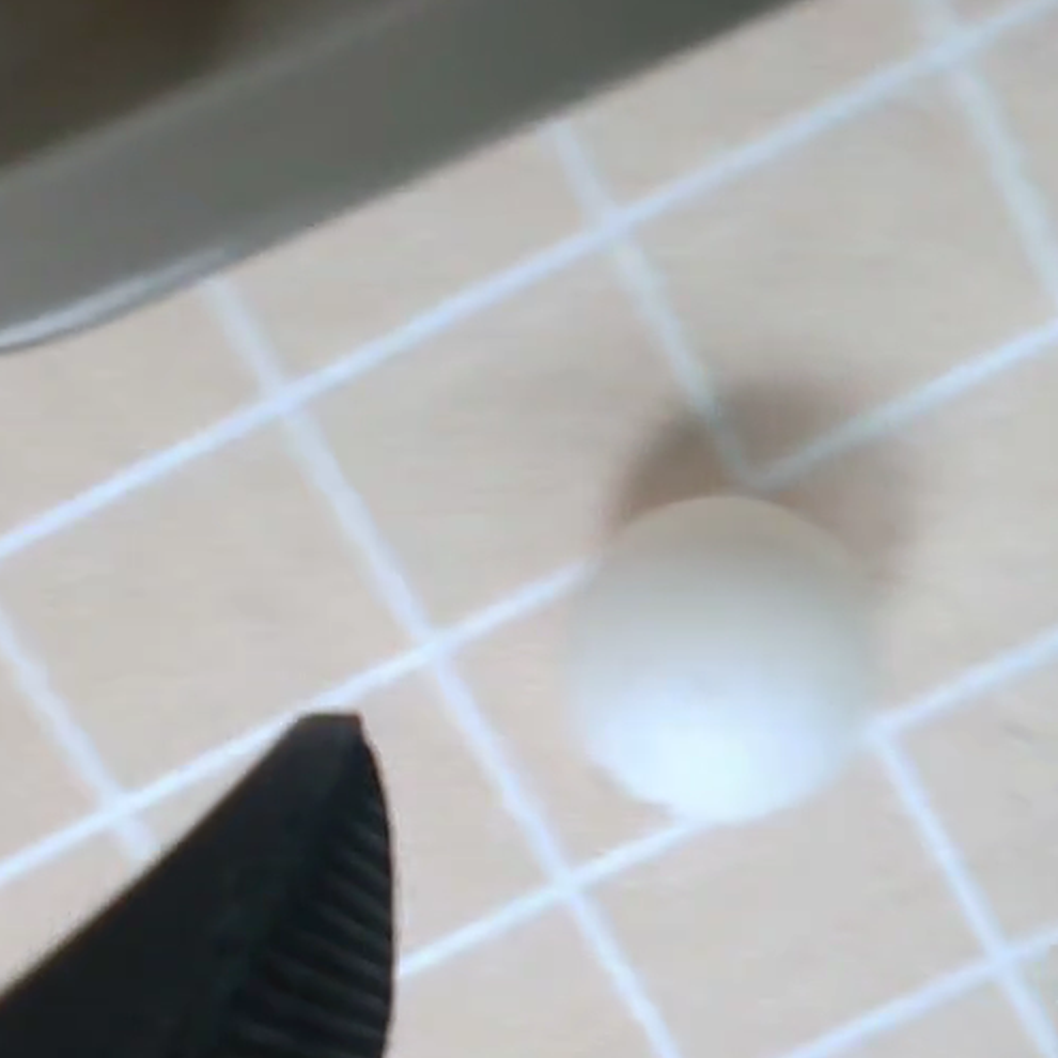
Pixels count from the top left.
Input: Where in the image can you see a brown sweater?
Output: I can't see the brown sweater here.
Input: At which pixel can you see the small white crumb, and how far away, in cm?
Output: This photo doesn't show any small white crumb.
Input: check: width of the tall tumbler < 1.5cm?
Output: No tall tumbler in view, so I can't say.
